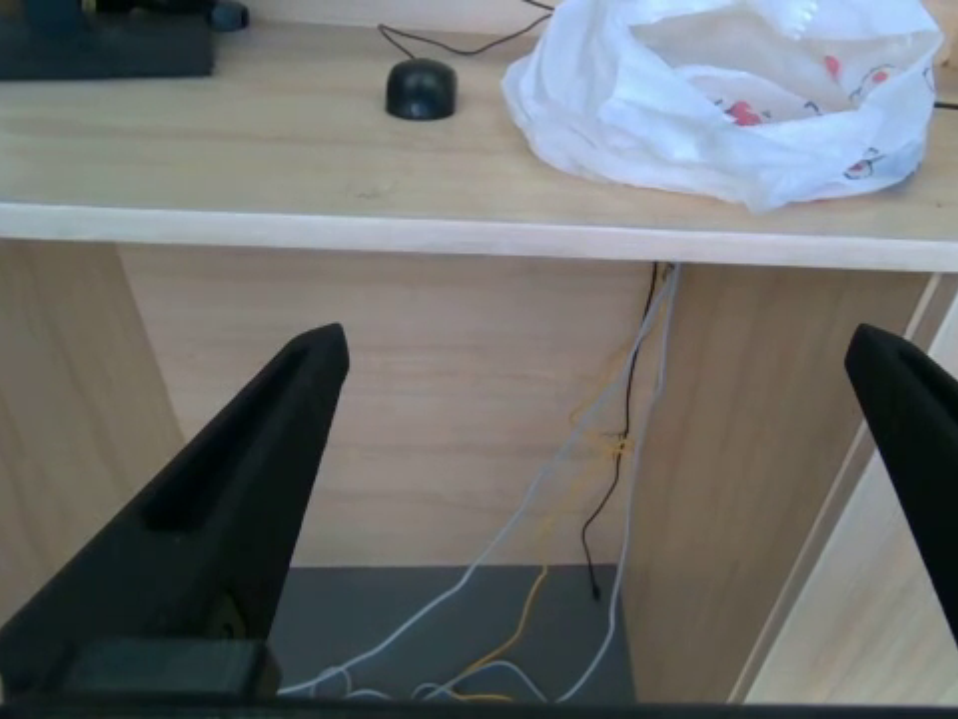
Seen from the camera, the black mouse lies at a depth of 490 mm.
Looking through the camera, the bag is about 555 mm away.
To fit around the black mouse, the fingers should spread 50 mm.
